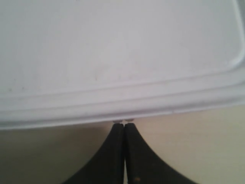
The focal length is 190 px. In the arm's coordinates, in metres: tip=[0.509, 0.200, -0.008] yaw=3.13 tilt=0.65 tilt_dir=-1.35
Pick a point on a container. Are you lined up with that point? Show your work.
Container: at (115, 58)
Going straight down, the gripper lands at: (127, 138)
Offset right in the picture ≈ -0.012 m
Offset up in the picture ≈ 0.065 m
Picture right, in the arm's axes = (cos(yaw), sin(yaw)) = (cos(3.13), sin(3.13)) = (-1.000, 0.012)
Picture up, in the arm's axes = (-sin(yaw), cos(yaw)) = (-0.012, -1.000)
Move = offset right * picture right + offset up * picture up = -0.012 * (-1.000, 0.012) + 0.065 * (-0.012, -1.000) = (0.011, -0.065) m
Goal = tip + move = (0.509, 0.200) + (0.011, -0.065) = (0.520, 0.135) m
Length of the move = sqrt(0.011^2 + (-0.065)^2) = 0.066 m
Lined up (within 0.02 m)? 0.066 >= 0.02, so no
